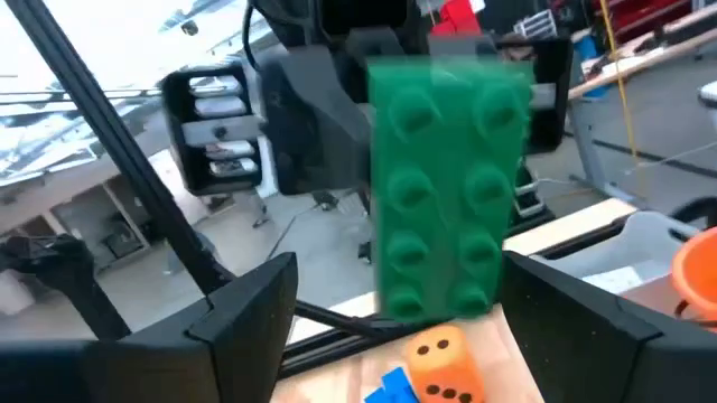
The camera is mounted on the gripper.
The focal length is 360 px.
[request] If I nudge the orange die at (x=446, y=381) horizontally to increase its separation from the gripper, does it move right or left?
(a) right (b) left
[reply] a
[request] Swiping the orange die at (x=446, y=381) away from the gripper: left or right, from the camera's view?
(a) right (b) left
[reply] a
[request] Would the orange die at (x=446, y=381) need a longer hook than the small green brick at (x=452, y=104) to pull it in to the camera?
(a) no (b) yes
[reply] b
